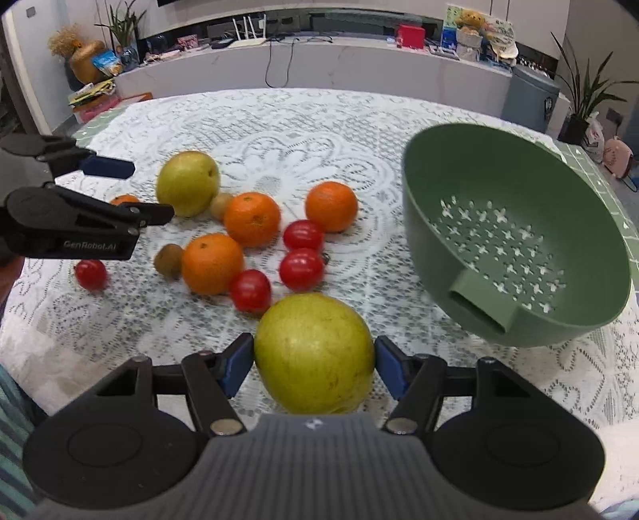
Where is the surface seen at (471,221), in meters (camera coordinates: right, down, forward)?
(0.150, -0.047, 0.255)

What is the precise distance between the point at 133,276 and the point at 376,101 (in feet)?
1.418

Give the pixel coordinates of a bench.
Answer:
(399,119)

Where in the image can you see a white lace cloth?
[280,132]

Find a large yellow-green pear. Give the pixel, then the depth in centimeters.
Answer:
[315,353], 12.0 centimeters

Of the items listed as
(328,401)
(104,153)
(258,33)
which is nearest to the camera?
(328,401)

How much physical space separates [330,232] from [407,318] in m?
0.092

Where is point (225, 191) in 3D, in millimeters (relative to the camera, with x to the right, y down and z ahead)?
(-92, -81, 292)

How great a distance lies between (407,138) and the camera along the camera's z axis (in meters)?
0.351

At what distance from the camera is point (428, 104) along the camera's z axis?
1.411ft

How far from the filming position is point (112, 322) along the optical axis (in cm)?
20.7

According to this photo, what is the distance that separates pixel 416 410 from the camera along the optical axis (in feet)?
0.208

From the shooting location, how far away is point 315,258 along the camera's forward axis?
0.680ft

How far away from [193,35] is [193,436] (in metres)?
2.188

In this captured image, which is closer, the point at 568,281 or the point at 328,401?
the point at 328,401

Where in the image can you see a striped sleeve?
[11, 440]

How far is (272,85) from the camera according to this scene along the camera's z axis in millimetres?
1384

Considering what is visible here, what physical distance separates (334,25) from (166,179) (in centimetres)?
170.0

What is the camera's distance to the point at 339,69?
1.258 meters

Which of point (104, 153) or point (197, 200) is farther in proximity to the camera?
point (104, 153)

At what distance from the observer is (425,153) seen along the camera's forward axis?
213mm
